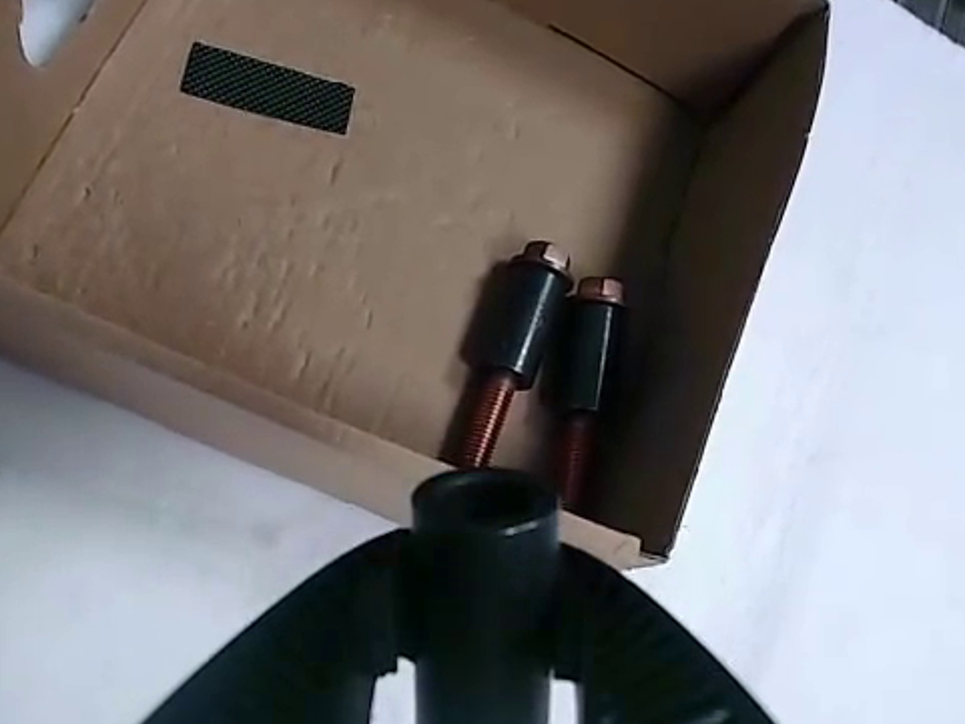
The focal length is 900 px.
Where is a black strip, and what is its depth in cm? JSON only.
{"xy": [267, 91], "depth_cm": 27.8}
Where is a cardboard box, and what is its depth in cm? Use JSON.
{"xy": [739, 257], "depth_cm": 25.3}
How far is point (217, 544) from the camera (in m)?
0.246
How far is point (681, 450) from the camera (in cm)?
23.2
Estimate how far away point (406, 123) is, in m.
0.288
